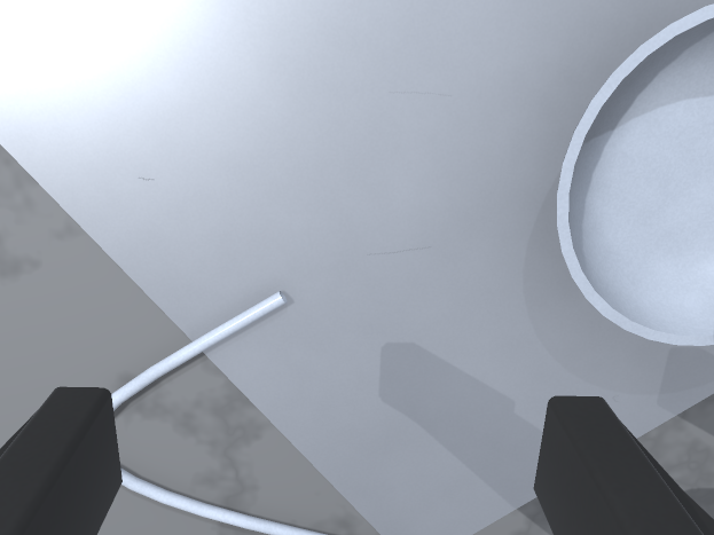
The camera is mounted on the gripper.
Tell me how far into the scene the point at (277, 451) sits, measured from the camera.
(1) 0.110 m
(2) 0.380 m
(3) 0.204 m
(3) 0.204 m
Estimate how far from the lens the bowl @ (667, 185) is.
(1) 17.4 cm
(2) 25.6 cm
(1) 17.4 cm
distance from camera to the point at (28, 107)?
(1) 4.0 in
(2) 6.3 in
(2) 6.3 in
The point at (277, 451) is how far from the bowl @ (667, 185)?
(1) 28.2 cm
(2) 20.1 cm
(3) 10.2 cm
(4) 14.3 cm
(4) 14.3 cm
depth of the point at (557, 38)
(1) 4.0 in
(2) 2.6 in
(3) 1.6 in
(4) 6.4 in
(4) 6.4 in
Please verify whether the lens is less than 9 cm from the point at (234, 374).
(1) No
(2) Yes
(1) No
